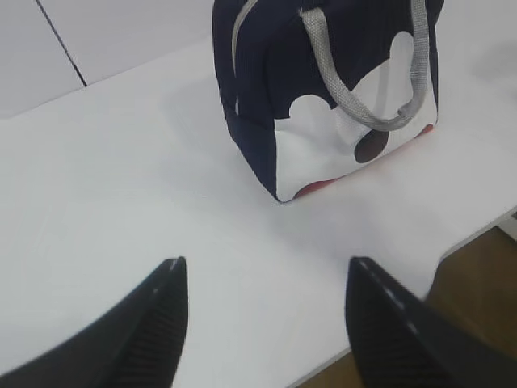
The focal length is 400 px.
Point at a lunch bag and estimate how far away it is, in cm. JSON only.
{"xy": [322, 88], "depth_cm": 34.4}
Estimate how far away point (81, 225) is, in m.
0.47
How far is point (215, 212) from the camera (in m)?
0.45
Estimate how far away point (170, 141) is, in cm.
54.4
